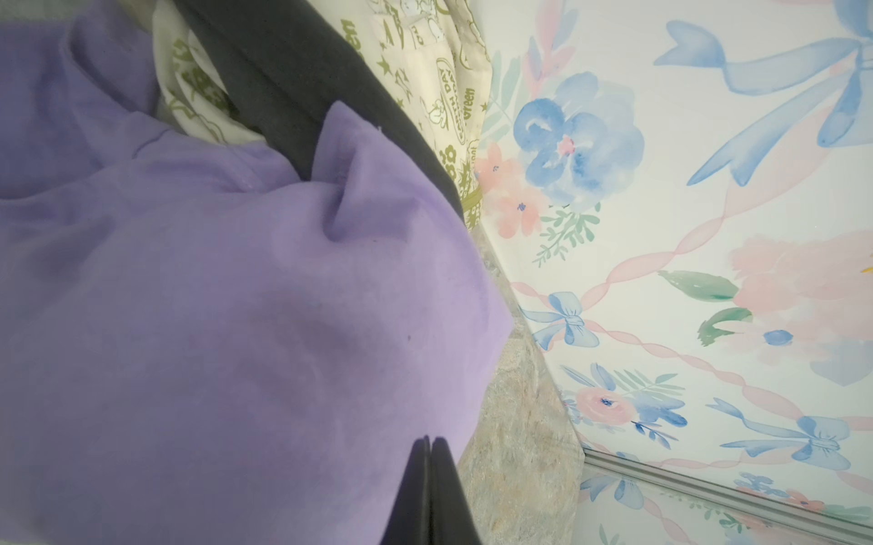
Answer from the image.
(1) How should I move — left/right, up/down — so the gripper aims at the dark charcoal garment at 289,66?
Solution: The move is 0.061 metres left and 0.106 metres up.
(2) In the picture from the camera on the wrist, what's the up/down difference between the lavender cloth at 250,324 and the gripper's direction line?
Solution: Around 0.031 metres up, I think.
(3) What is the remaining forward travel for the fingers to reach the lavender cloth?
Solution: 0.021 metres.
(4) The dark charcoal garment at 289,66: still ahead of the fingertips after they advance 0.2 metres in the direction they face?
Solution: no
(5) How far apart sideways are the gripper tips and the lavender cloth, and in what direction?
Solution: Approximately 0.057 metres left.
